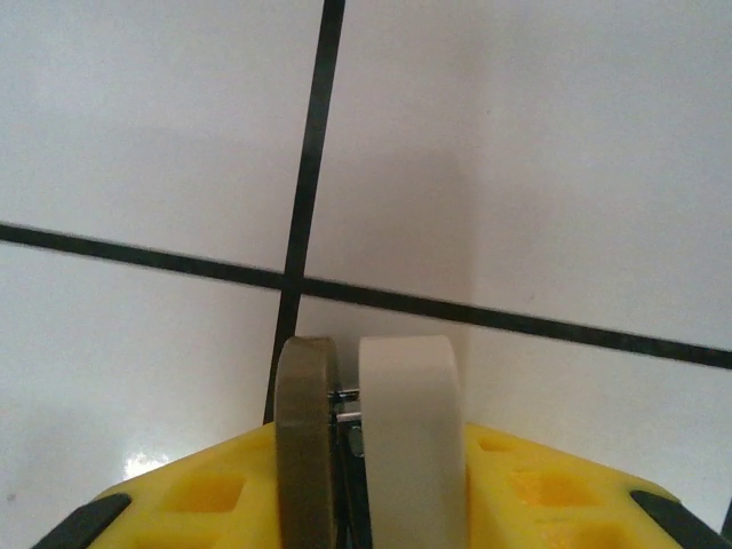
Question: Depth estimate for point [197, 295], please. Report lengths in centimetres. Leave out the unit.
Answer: 9.1

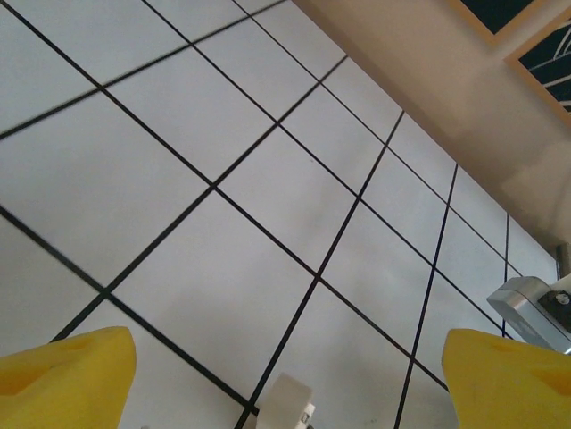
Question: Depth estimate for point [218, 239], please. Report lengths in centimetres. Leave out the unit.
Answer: 23.3

